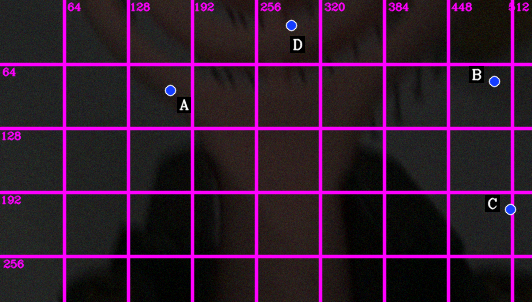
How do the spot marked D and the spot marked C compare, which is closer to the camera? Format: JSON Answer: {"answer": "spot marked D"}
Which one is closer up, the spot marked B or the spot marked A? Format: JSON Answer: {"answer": "spot marked A"}
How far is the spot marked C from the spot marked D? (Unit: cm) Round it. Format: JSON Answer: {"answer_cm": 16}
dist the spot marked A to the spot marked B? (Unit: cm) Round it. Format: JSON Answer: {"answer_cm": 20}
